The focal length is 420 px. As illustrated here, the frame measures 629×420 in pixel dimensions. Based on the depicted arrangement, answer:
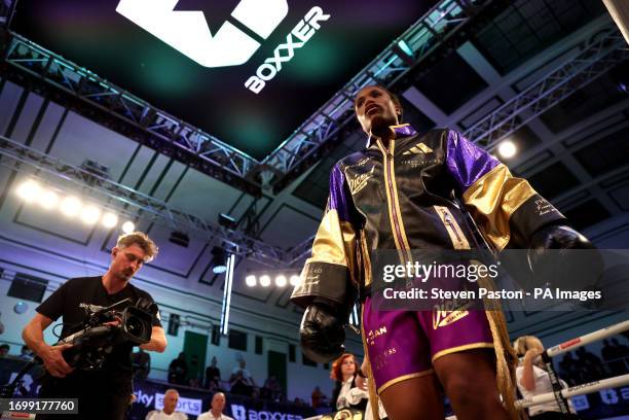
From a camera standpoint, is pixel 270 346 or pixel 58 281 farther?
pixel 270 346

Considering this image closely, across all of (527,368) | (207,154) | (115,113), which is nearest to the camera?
(527,368)

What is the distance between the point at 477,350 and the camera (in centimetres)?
113

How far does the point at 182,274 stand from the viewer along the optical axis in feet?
43.9

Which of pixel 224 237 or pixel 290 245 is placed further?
pixel 290 245

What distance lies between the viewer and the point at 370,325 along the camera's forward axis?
4.43 ft

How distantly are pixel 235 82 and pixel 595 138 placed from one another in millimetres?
10288

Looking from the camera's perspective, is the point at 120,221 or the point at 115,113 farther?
the point at 120,221

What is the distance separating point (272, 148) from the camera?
7574mm

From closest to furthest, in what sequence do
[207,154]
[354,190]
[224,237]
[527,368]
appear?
[354,190] < [527,368] < [207,154] < [224,237]

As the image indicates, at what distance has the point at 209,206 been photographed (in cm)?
1215

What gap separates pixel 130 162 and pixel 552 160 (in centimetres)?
1165

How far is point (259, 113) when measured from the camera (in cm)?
688

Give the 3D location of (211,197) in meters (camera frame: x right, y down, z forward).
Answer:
(-2.94, -0.37, 12.02)

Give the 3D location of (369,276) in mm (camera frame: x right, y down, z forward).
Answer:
(184, 222, 1411)

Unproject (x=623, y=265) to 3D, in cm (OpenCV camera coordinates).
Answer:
(73, 13, 100)

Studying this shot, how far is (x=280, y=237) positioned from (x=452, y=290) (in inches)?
486

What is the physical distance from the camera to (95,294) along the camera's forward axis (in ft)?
8.36

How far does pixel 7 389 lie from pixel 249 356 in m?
12.8

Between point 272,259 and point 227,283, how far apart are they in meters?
1.80

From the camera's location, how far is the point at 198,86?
254 inches

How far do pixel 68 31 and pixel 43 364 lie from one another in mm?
5074

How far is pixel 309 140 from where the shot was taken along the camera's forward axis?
8.73 m
